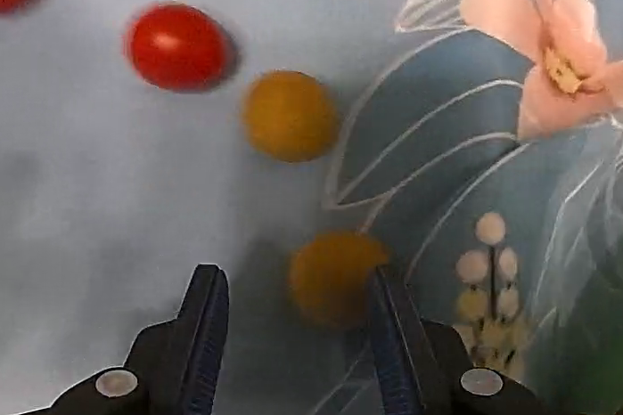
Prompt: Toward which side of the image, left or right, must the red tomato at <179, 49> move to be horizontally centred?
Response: right

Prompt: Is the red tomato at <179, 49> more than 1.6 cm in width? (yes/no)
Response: yes

